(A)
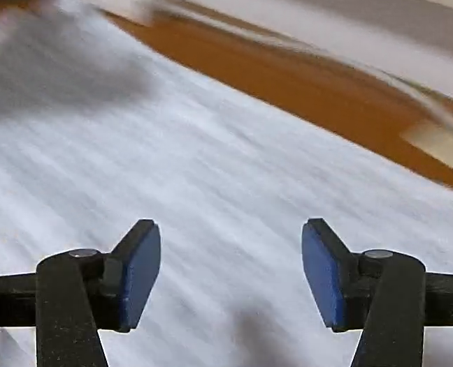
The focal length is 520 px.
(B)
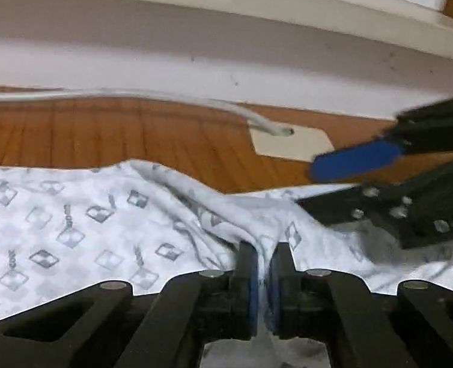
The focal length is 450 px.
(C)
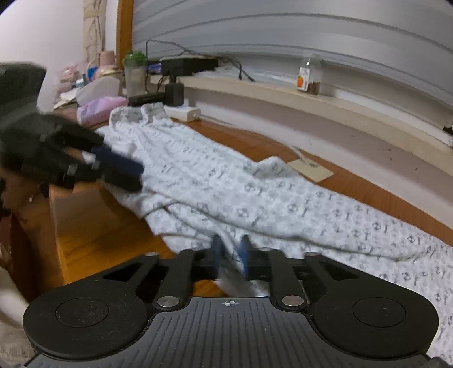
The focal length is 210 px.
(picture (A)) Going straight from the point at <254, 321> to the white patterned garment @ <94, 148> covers 16.7 cm.
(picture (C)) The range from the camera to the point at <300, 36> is 36.2 cm.
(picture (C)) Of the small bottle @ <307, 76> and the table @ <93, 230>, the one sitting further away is the small bottle.
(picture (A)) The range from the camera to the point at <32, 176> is 31.8 cm.
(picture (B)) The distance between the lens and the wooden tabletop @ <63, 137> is 28.3 cm.
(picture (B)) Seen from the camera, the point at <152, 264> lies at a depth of 18.5 cm.
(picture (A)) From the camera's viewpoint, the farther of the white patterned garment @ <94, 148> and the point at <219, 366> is the white patterned garment @ <94, 148>.
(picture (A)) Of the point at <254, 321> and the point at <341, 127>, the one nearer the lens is the point at <254, 321>.
